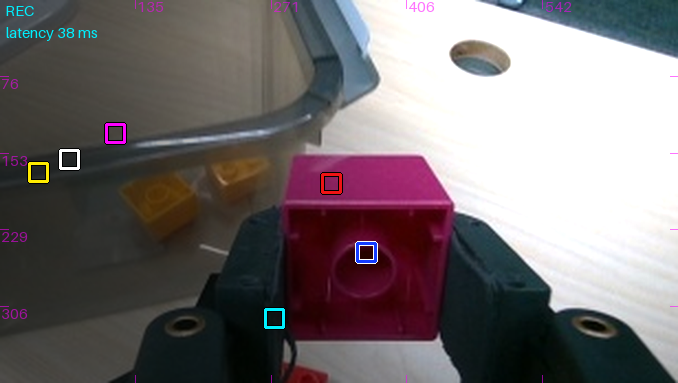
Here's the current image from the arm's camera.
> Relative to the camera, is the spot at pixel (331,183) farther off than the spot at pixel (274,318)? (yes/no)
yes
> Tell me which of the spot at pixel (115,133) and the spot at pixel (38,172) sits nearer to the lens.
the spot at pixel (38,172)
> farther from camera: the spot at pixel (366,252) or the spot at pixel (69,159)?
the spot at pixel (69,159)
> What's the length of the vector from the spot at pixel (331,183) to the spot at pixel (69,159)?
9.1 cm
